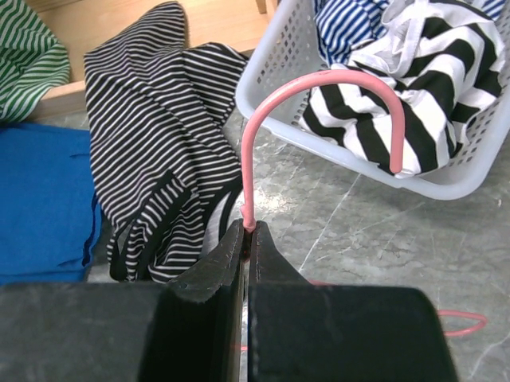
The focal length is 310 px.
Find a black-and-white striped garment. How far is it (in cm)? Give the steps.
Pixel: (165, 163)
Edges: (91, 145), (225, 139)
Apparent size = sqrt((225 - 91)^2 + (145 - 139)^2) = 134 px
Actual size ≈ 19.8 cm
Distance from the camera = focal length * actual size / apparent size = 310 * 19.8 / 134 = 45.8 cm
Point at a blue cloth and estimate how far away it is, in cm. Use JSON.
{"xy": [50, 222], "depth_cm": 45.9}
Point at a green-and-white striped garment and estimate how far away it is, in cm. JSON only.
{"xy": [34, 61], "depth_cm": 51.9}
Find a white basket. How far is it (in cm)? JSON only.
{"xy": [285, 55], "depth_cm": 39.1}
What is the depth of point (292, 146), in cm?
43.6
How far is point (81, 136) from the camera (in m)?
0.480
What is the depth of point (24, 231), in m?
0.465
